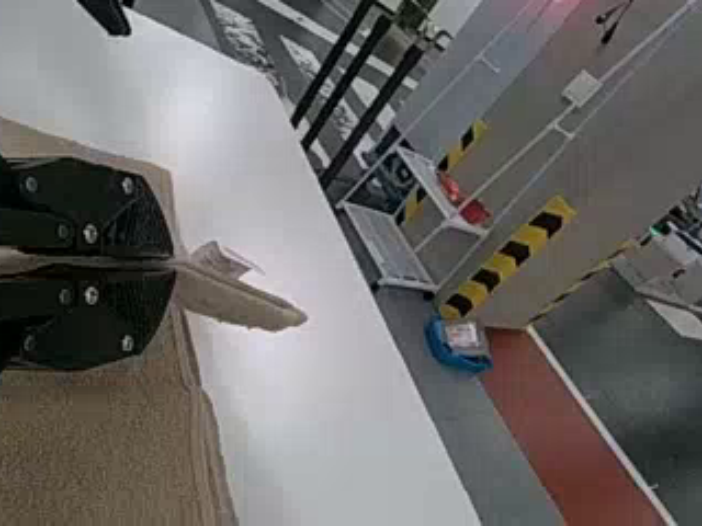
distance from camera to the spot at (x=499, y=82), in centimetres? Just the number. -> 239.8
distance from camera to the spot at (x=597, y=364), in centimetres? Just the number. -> 337.6
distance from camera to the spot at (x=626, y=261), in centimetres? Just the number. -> 621.1
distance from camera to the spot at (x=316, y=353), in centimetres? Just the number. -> 46.2
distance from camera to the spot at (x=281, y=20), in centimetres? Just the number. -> 494.2
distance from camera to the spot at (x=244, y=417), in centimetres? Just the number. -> 36.4
